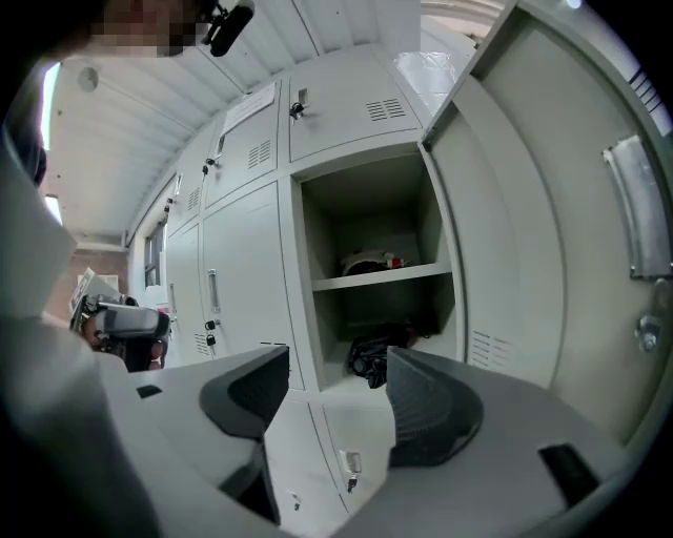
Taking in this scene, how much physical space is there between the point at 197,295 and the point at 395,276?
50.6 cm

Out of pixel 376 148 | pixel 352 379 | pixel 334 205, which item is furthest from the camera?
pixel 334 205

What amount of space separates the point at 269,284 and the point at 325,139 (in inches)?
11.65

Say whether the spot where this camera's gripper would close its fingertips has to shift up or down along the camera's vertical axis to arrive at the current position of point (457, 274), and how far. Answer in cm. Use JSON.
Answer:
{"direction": "up", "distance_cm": 4.3}

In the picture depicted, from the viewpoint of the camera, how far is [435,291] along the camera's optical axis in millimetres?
432

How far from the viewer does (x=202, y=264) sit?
13.67 inches

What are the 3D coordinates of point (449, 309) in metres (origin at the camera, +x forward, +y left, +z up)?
(0.333, -0.273, -0.101)

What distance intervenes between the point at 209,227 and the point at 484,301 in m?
0.57

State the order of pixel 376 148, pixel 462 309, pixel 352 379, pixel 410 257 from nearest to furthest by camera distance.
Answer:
pixel 462 309
pixel 376 148
pixel 352 379
pixel 410 257

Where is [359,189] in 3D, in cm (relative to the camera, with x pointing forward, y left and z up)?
(38.8, -5.7, 20.5)

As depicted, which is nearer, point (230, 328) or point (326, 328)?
point (230, 328)

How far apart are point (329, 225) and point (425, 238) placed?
331 millimetres

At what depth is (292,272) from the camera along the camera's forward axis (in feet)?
0.87

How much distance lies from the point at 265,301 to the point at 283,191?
0.21 m

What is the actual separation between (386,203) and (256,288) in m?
0.47

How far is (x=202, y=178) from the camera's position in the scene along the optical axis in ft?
1.22

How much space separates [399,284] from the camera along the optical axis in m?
0.59

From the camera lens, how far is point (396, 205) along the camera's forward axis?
1.740ft

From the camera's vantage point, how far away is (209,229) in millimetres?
341

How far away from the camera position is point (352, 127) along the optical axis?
24.0 cm

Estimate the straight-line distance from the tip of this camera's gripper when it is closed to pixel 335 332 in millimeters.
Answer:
413

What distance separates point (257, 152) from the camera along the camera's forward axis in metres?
0.30

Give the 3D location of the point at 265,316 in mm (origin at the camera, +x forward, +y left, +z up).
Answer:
(282, 137, -94)

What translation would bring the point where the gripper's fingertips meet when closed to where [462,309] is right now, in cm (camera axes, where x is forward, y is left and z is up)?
(8.5, -18.8, -0.7)

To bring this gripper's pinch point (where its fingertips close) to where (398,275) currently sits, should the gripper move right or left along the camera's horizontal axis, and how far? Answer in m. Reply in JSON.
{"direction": "right", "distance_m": 0.115}

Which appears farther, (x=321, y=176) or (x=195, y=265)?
(x=195, y=265)
